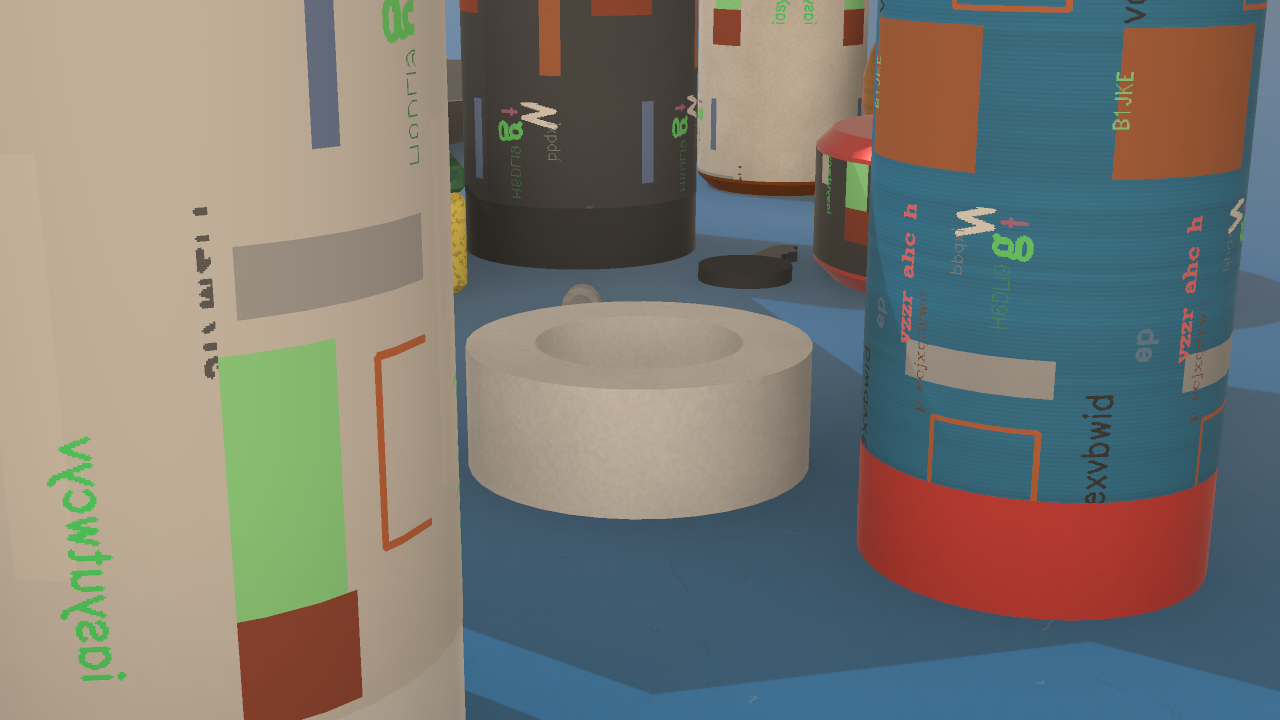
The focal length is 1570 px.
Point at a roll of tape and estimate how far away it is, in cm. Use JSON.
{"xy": [638, 416], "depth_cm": 21.7}
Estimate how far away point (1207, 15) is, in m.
0.172
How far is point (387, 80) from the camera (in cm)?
12.7
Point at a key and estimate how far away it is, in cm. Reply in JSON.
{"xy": [750, 269], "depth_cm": 36.6}
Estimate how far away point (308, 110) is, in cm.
12.1
